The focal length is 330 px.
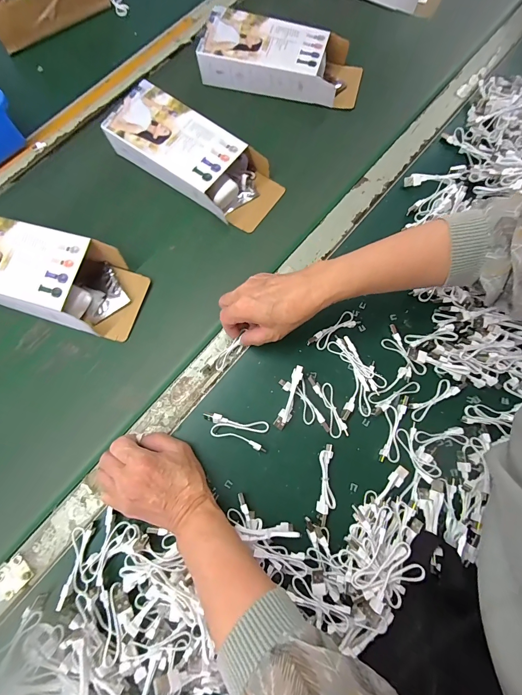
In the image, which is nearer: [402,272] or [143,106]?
[402,272]

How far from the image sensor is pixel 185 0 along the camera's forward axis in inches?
41.59

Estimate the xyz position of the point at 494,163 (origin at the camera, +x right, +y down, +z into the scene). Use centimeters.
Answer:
(31.8, -25.1, 44.0)

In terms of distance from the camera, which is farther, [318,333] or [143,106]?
[143,106]

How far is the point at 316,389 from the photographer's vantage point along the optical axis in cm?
39.3

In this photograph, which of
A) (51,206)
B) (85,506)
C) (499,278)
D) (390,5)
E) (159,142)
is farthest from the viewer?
(390,5)

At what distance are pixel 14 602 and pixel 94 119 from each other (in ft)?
2.127

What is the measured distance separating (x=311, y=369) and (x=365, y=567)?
0.212 metres

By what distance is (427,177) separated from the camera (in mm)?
460

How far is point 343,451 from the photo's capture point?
0.389m

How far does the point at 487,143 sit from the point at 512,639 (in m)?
0.581

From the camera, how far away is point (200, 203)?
1.564 ft

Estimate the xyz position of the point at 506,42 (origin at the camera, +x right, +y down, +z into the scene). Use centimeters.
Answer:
(42.4, -52.8, 55.5)

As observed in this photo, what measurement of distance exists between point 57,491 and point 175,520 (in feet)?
0.517

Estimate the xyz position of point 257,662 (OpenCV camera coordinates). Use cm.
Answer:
(-0.2, 19.8, 20.9)

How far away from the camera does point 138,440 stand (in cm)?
37.6

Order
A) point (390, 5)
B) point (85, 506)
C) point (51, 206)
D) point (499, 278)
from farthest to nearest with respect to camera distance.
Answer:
point (390, 5), point (51, 206), point (85, 506), point (499, 278)

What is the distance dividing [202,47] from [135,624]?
747mm

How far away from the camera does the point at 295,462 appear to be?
383 mm

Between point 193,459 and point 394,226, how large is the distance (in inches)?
16.13

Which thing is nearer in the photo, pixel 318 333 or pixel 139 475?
pixel 139 475

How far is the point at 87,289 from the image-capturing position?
1.435 ft

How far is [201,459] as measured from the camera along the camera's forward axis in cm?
38.4
